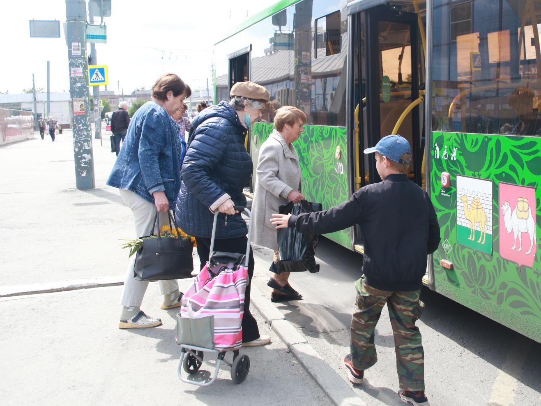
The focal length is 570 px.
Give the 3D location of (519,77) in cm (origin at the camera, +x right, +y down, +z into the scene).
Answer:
(153, -78, 351)

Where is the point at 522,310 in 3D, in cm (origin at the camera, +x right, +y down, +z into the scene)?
(154, 66, 348)

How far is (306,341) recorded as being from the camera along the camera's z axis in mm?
4159

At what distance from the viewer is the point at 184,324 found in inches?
135

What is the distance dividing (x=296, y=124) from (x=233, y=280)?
1.68m

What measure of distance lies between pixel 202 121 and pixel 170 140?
648mm

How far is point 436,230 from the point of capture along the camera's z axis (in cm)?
324

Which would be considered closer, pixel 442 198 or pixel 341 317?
pixel 442 198

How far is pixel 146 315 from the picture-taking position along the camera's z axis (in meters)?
4.65

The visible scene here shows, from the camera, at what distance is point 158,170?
14.1 ft

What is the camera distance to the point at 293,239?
4.40 meters

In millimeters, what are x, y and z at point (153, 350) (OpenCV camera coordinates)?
(-846, 1065, 4167)

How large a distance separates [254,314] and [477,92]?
2.50 meters

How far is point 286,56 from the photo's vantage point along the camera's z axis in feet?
24.2

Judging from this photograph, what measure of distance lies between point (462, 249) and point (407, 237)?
105 cm

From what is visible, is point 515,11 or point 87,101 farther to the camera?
point 87,101

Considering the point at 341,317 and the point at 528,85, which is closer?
the point at 528,85

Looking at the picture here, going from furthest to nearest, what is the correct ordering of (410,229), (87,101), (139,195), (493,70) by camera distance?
(87,101) → (139,195) → (493,70) → (410,229)

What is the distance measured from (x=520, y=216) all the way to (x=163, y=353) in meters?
2.57

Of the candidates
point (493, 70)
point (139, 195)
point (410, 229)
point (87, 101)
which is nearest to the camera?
point (410, 229)

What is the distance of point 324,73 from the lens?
6.22m

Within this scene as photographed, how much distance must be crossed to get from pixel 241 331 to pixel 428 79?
228 cm

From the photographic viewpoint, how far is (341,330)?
466 centimetres
